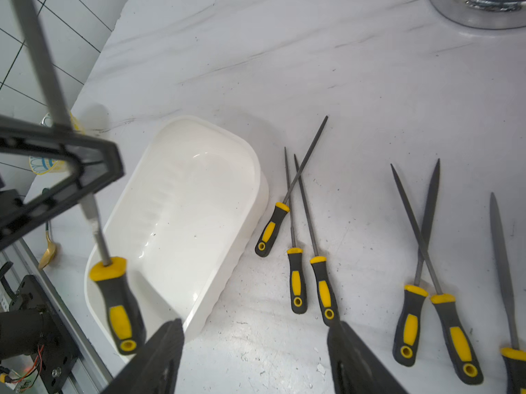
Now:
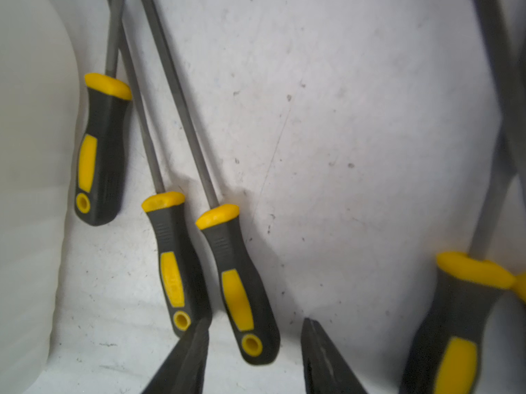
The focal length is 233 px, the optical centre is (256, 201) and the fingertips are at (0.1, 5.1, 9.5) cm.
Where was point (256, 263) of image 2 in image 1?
[331, 283]
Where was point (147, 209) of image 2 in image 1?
[288, 252]
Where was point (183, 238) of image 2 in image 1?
[300, 268]
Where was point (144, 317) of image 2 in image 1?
[267, 307]
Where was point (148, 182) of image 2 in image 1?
[285, 243]
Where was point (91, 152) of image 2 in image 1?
[271, 228]
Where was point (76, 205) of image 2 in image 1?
[257, 247]
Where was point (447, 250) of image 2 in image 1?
[407, 284]
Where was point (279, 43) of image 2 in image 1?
[346, 204]
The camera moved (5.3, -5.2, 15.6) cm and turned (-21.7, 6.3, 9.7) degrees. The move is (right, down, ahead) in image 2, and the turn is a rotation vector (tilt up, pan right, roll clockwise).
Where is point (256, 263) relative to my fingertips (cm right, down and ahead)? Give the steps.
Match in image 1: (331, 283)
Lens distortion: small, but non-square pixels can throw off triangulation
Depth ~ 10.0 cm
Right of the camera ~ 0.0 cm
Down from the camera ~ 2.5 cm
Offset = (right, down, depth) - fingertips = (0.0, 2.5, 10.0) - (0.1, 5.1, 9.5) = (-0.1, -2.6, 0.5) cm
Between the fingers? no
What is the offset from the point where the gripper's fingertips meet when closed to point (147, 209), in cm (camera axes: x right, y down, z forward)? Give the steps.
Match in image 1: (288, 252)
Lens distortion: small
With the camera's turn undone = (288, 252) rotated by (21.7, -6.3, -9.7) degrees = (262, 159)
Parallax in x = 262 - 147 = 115 px
Pixels from centre = 262 - 256 = 6 px
Depth = (focal length * move right - pixels from centre * move ahead) / parallax = (233 * 5.3 - 6 * 15.6) / 115 = (1234.9 - 93.6) / 115 = 1141.3 / 115 = 9.9 cm
Right of the camera = (x - centre x) * depth / focal length = (147 - 256) * 9.9 / 233 = -4.6 cm
Down from the camera = (y - centre y) * depth / focal length = (209 - 201) * 9.9 / 233 = 0.3 cm
Offset = (right, down, depth) - fingertips = (-4.6, 0.3, 9.9) - (0.1, 5.1, 9.5) = (-4.7, -4.8, 0.4) cm
Between the fingers? no
